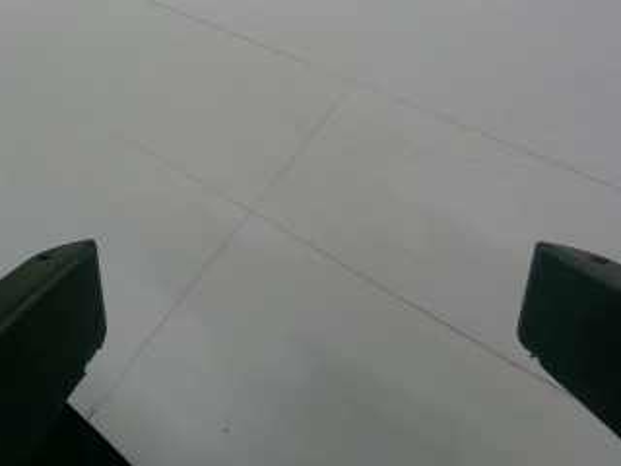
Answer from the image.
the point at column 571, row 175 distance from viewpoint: 7.8 inches
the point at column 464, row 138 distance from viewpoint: 8.2 inches
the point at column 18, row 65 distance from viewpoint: 9.8 inches
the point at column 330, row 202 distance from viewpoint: 7.7 inches
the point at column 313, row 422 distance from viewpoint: 6.2 inches
